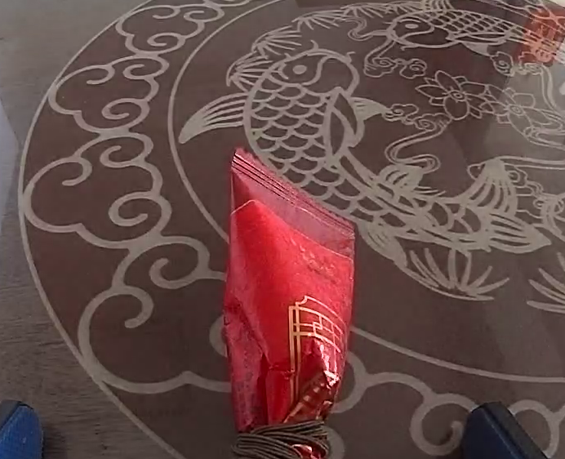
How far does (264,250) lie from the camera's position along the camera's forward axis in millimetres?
110

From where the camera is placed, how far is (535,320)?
134 mm

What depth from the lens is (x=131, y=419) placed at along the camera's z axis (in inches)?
4.39

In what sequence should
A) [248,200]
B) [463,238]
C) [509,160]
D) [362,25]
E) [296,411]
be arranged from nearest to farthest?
[296,411]
[248,200]
[463,238]
[509,160]
[362,25]

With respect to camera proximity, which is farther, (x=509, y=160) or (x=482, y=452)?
(x=509, y=160)

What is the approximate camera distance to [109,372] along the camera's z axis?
0.119m

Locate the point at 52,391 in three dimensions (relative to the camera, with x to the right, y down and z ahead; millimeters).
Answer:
(-58, 41, 114)

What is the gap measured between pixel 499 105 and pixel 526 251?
8.0 centimetres

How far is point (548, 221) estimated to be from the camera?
16.0cm

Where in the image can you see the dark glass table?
(98, 23)

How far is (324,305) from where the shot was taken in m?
0.105

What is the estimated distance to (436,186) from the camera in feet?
0.542

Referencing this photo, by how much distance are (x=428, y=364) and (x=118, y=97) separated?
0.150 meters

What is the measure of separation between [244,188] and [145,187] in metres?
0.051

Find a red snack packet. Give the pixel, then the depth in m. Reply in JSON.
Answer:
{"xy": [291, 301], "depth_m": 0.102}

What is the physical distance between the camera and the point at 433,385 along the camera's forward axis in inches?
4.77

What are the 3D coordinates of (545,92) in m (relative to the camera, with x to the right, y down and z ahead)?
(0.126, -0.067, 0.212)

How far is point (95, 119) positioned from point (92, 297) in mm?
80

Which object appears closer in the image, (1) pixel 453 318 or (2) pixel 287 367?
(2) pixel 287 367
